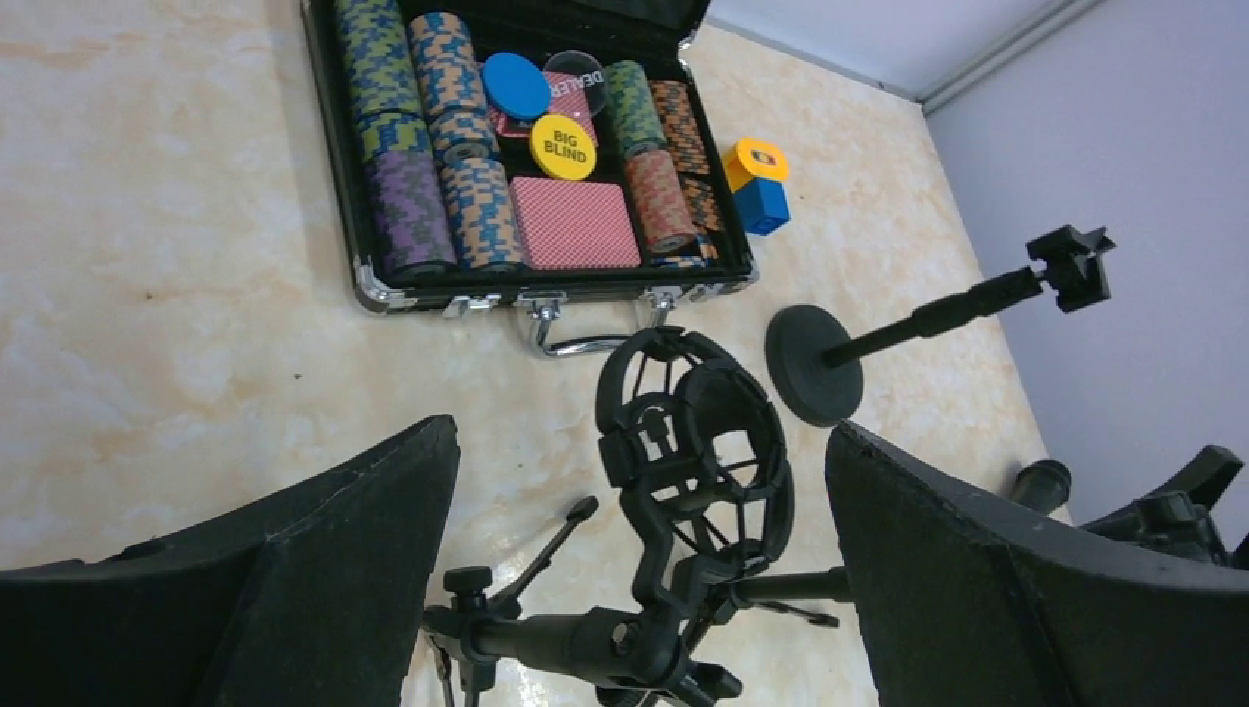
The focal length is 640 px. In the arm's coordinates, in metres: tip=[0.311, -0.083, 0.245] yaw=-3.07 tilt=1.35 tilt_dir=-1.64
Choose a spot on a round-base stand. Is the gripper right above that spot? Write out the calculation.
Round-base stand: at (821, 391)
Going straight down, the gripper lands at: (394, 553)
Error right in the picture ≈ 0.321 m
Error up in the picture ≈ 0.155 m
Picture right, in the arm's axes = (cos(yaw), sin(yaw)) = (cos(-3.07), sin(-3.07)) = (-0.997, -0.072)
Picture up, in the arm's axes = (-sin(yaw), cos(yaw)) = (0.072, -0.997)
Move = error right · picture right + error up · picture up = 0.321 · (-0.997, -0.072) + 0.155 · (0.072, -0.997) = (-0.309, -0.178) m
Goal = tip + move = (0.311, -0.083) + (-0.309, -0.178) = (0.002, -0.261) m
Length of the move = √((-0.309)² + (-0.178)²) = 0.357 m
Lined up (within 0.02 m)? 0.357 ≥ 0.02, so no
